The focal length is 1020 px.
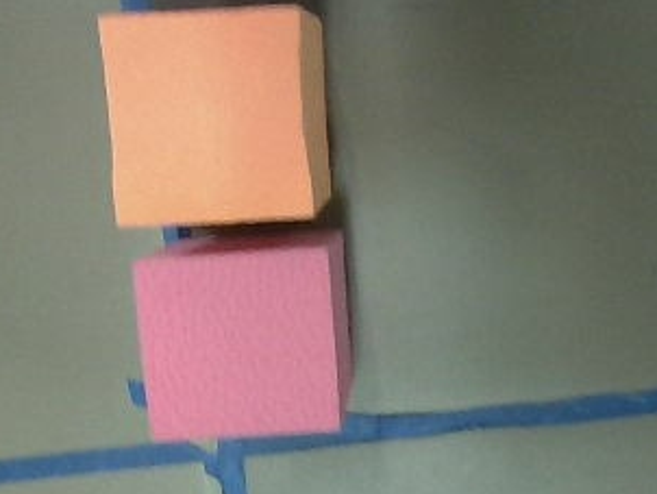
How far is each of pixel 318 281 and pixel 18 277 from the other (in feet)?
0.422

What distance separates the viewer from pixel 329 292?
0.315 m

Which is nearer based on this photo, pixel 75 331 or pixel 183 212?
pixel 183 212

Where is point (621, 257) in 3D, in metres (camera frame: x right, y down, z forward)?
(0.106, 0.004, 0.360)

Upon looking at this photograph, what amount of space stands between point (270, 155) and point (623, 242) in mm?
135

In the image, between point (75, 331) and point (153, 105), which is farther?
point (75, 331)

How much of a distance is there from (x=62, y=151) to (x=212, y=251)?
8.0cm

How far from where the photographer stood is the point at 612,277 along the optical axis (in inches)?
14.23

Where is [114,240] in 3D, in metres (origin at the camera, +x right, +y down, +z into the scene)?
(-0.076, -0.002, 0.378)

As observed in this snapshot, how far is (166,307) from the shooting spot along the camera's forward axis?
32.0 cm

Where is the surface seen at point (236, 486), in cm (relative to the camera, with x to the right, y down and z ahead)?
(-3.5, 9.1, 39.0)

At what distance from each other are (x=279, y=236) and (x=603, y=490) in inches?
6.15

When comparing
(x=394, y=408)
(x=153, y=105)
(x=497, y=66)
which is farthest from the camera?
(x=394, y=408)

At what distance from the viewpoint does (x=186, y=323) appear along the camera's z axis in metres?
0.320

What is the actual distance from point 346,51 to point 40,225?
0.414ft

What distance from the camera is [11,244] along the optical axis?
15.05 inches

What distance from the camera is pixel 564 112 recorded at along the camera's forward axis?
35.3 cm

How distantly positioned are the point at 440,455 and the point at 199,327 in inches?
4.51

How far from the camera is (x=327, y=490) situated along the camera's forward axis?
38.7 centimetres

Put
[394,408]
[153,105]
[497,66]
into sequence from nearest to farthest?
[153,105] → [497,66] → [394,408]

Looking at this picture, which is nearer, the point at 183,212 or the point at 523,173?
the point at 183,212

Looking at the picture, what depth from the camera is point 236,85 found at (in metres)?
0.306

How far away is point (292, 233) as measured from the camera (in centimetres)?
36.0
